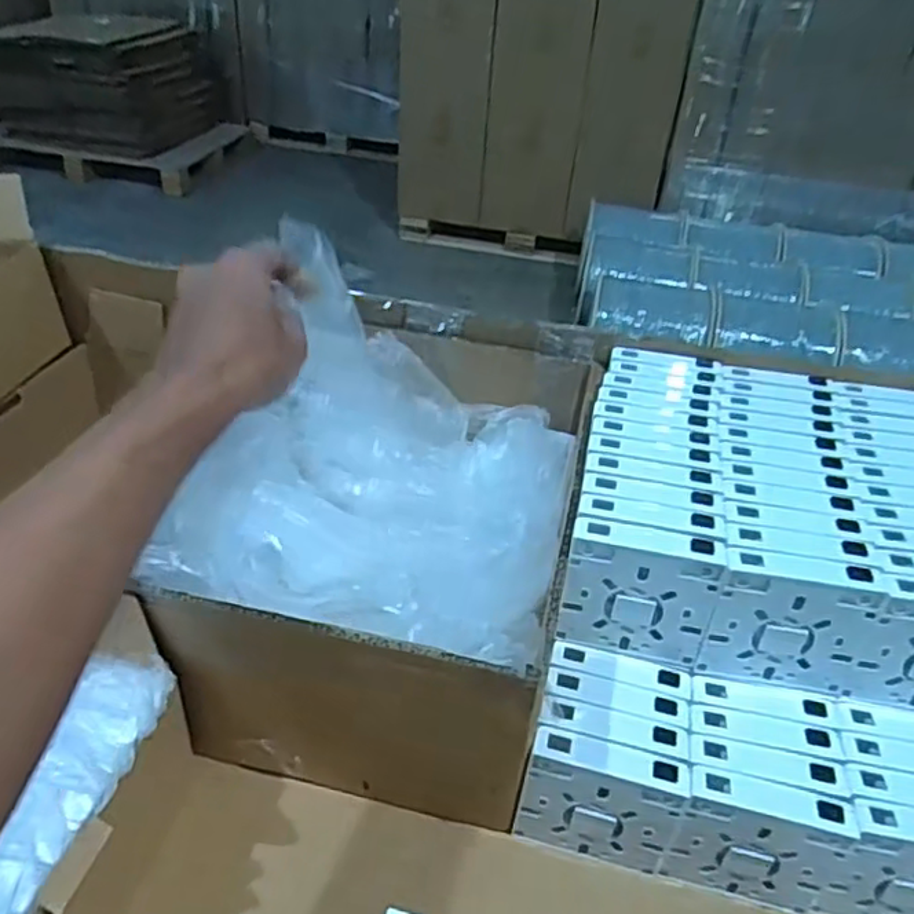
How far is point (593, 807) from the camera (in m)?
0.434
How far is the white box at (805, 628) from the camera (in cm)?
45.4
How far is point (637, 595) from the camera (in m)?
0.453
